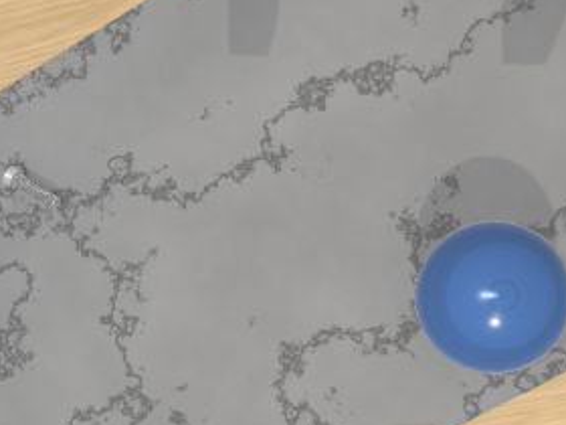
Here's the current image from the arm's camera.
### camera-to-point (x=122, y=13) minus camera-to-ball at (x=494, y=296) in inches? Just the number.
3.8

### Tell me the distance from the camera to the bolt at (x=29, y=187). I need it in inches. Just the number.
12.7

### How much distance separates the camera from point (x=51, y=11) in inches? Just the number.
13.4

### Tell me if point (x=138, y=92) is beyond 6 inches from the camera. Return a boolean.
true

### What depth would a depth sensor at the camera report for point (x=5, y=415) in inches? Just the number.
12.5

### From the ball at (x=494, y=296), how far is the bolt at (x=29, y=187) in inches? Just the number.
8.1

